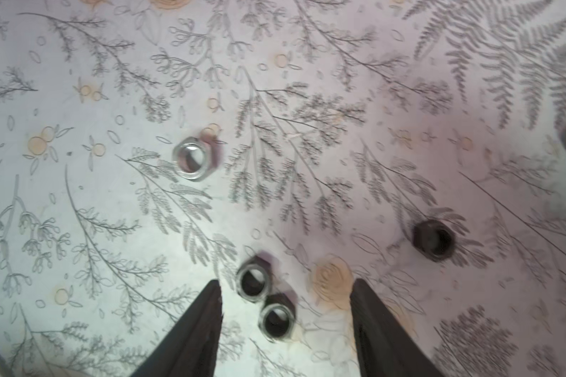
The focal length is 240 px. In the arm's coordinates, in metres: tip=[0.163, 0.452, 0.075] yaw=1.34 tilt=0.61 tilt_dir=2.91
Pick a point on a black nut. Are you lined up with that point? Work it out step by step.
Black nut: pixel (432, 241)
Going straight down, the gripper lands at: (284, 256)
Offset right in the picture ≈ 0.095 m
Offset up in the picture ≈ 0.008 m
Picture right, in the arm's axes = (cos(yaw), sin(yaw)) = (cos(1.34), sin(1.34)) = (0.229, 0.973)
Picture up, in the arm's axes = (-sin(yaw), cos(yaw)) = (-0.973, 0.229)
Move = offset right × picture right + offset up × picture up = 0.095 × (0.229, 0.973) + 0.008 × (-0.973, 0.229) = (0.014, 0.094) m
Goal = tip + move = (0.163, 0.452) + (0.014, 0.094) = (0.177, 0.546) m
Length of the move = √(0.014² + 0.094²) = 0.095 m
Lined up (within 0.02 m)? 0.095 ≥ 0.02, so no
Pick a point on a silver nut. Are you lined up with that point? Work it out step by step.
Silver nut: pixel (193, 159)
Going straight down, the gripper lands at: (284, 256)
Offset right in the picture ≈ -0.057 m
Offset up in the picture ≈ 0.058 m
Picture right, in the arm's axes = (cos(yaw), sin(yaw)) = (cos(1.34), sin(1.34)) = (0.229, 0.973)
Picture up, in the arm's axes = (-sin(yaw), cos(yaw)) = (-0.973, 0.229)
Move = offset right × picture right + offset up × picture up = -0.057 × (0.229, 0.973) + 0.058 × (-0.973, 0.229) = (-0.069, -0.042) m
Goal = tip + move = (0.163, 0.452) + (-0.069, -0.042) = (0.094, 0.410) m
Length of the move = √((-0.069)² + (-0.042)²) = 0.081 m
Lined up (within 0.02 m)? 0.081 ≥ 0.02, so no
